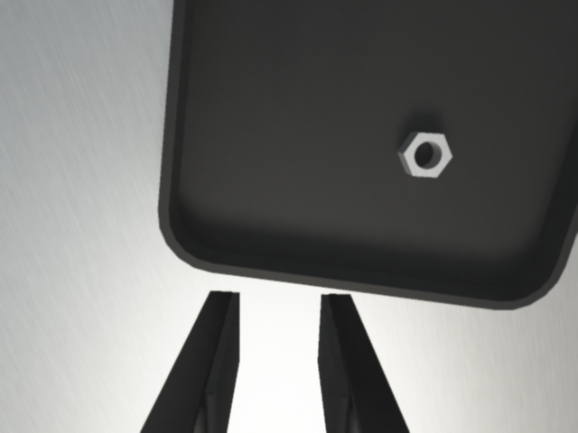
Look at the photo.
Can you tell me which is farther away, the tray at (334,127) or the spot at (279,361)? the spot at (279,361)
Looking at this photo, what's the depth of the nut at (436,159)? ~15.2 centimetres
Range to the spot at (134,254)? ~16.6 centimetres
